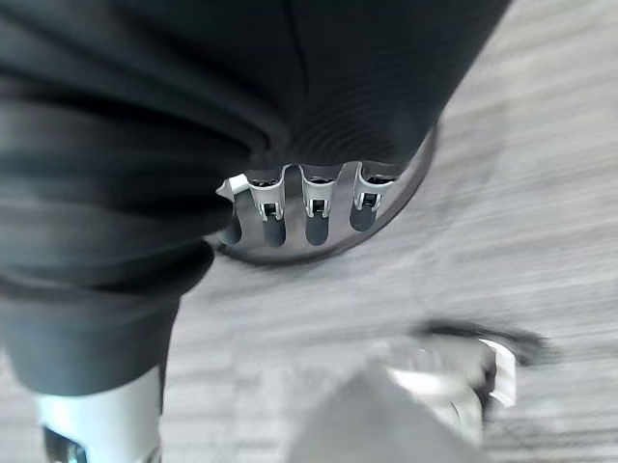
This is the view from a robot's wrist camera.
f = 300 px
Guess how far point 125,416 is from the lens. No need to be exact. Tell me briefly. Estimated at 7 cm.
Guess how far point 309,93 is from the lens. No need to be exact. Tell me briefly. Estimated at 6 cm.
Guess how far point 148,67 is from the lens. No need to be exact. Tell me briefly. Estimated at 4 cm.
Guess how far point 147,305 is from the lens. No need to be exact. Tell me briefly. Estimated at 6 cm.
